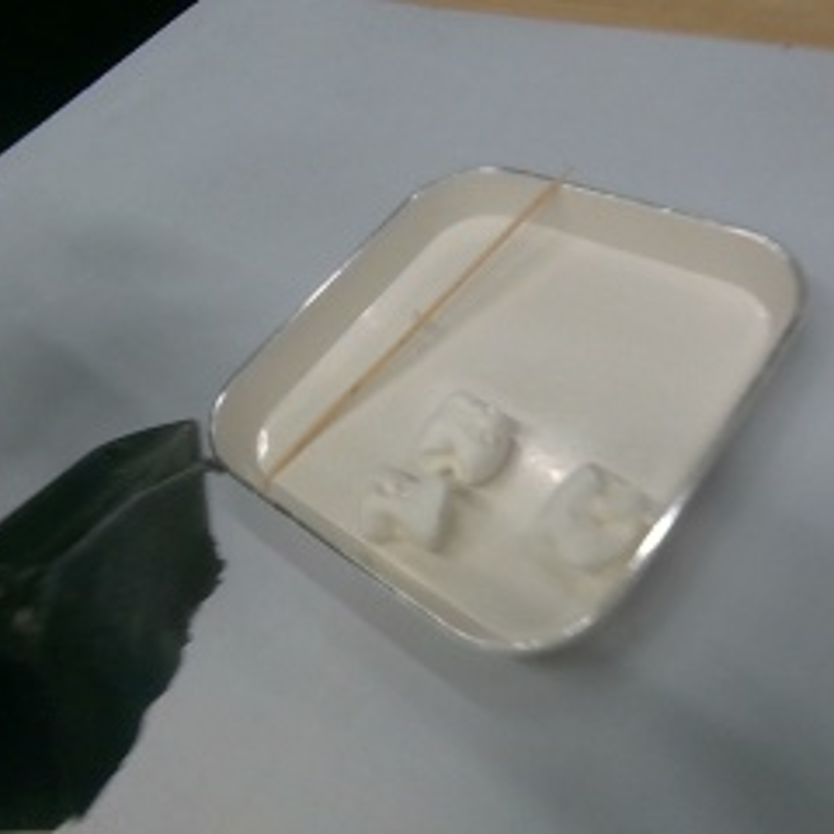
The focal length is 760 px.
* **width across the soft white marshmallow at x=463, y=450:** 2.6 centimeters
